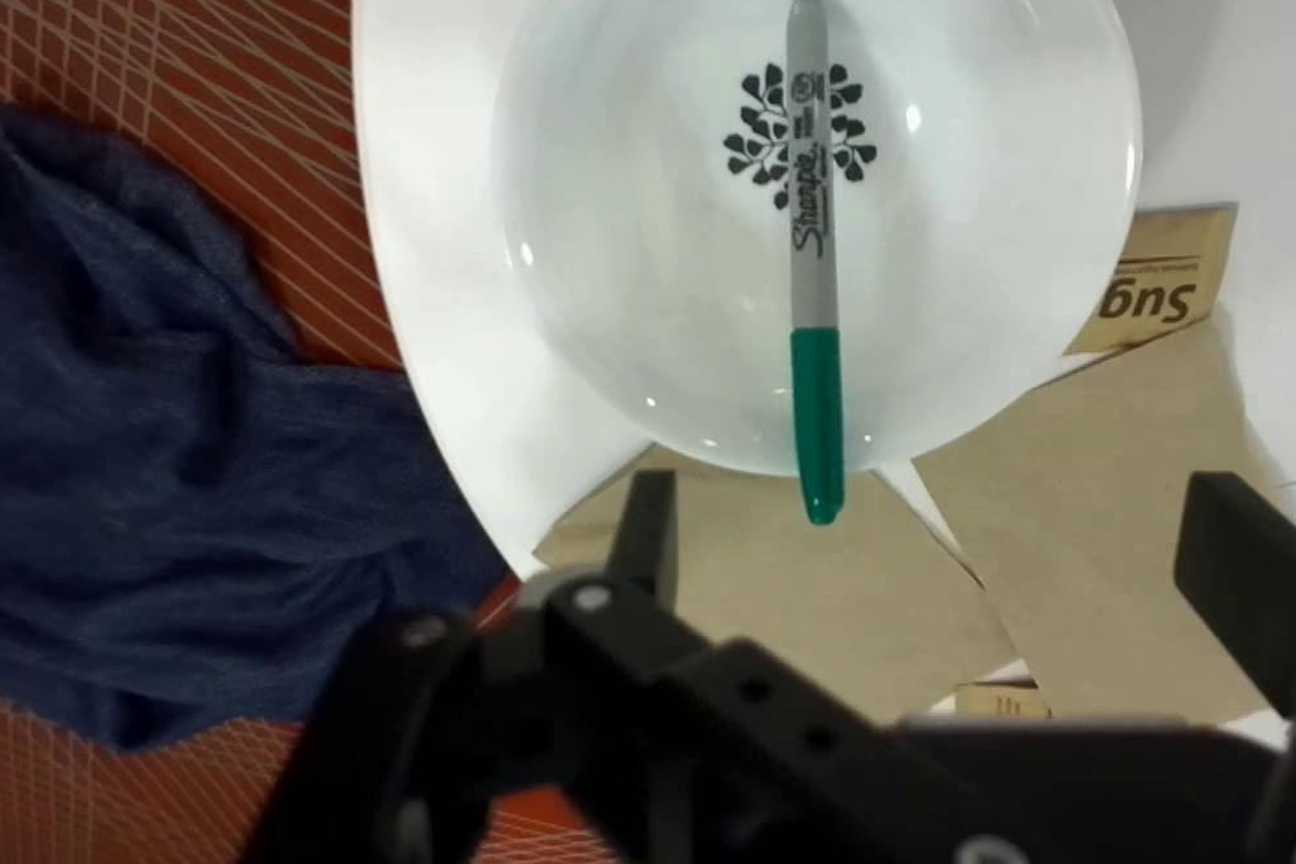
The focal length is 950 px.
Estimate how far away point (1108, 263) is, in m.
0.23
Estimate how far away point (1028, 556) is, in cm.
34.6
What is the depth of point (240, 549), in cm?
62.8
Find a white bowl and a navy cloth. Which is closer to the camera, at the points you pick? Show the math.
White bowl: pixel (991, 140), depth ~ 25.1 cm
Navy cloth: pixel (185, 492), depth ~ 59.1 cm
Comparison: 25.1 < 59.1
Answer: white bowl
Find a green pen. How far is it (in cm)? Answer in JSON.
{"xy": [818, 380], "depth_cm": 24.3}
